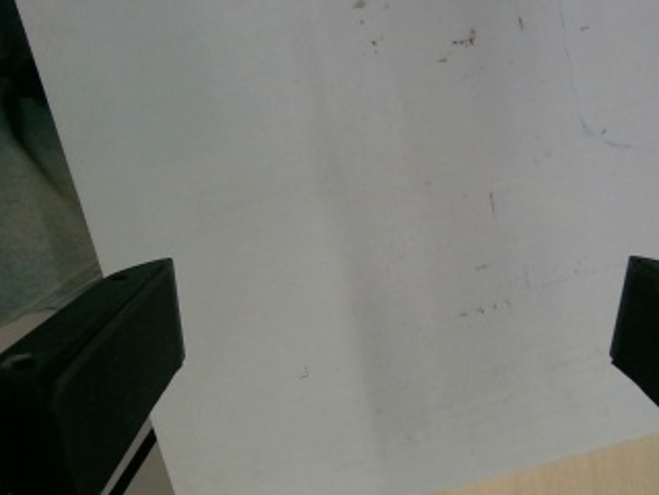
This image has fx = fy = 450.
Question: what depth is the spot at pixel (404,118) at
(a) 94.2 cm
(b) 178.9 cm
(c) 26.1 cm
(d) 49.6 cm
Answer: c

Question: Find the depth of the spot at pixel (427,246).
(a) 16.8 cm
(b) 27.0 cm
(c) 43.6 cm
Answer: b

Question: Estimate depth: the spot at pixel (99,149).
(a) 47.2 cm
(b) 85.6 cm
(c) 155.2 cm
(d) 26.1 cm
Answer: d

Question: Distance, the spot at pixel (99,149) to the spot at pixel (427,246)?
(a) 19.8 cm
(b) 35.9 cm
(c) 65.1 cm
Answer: a

